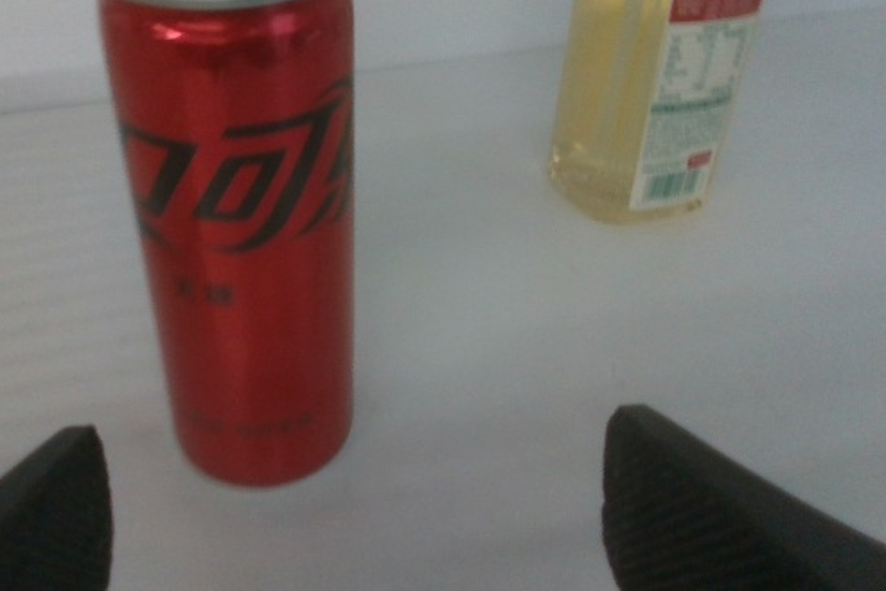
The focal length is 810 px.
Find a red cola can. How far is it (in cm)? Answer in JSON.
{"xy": [229, 15], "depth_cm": 15.3}
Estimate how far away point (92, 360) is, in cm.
29.4
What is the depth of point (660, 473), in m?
0.100
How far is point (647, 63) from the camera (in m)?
0.312
